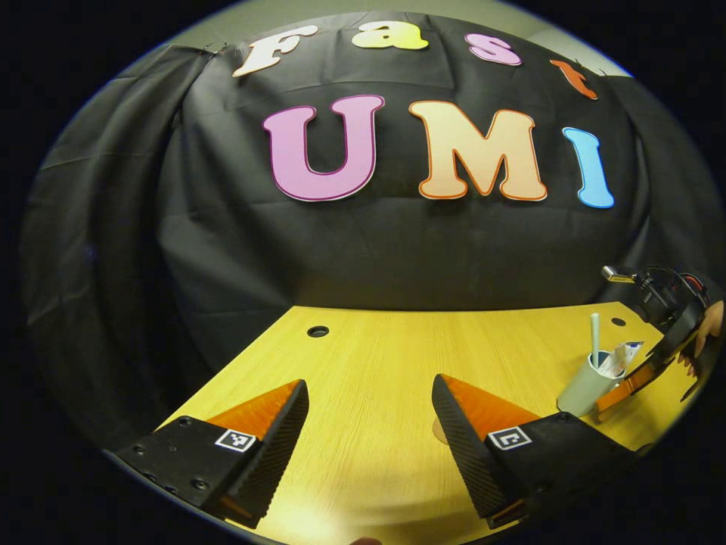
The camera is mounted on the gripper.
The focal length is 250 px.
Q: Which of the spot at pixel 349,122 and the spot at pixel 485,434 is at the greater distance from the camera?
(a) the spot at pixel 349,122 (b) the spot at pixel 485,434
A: a
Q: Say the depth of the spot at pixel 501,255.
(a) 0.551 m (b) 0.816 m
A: a
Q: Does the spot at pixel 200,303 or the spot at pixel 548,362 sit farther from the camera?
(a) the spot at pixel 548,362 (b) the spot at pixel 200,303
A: b
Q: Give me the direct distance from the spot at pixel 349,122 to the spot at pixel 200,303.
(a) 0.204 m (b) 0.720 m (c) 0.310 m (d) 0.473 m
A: b
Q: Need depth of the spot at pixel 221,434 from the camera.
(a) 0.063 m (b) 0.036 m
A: a
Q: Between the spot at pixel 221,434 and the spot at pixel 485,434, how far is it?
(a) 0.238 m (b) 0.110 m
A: b
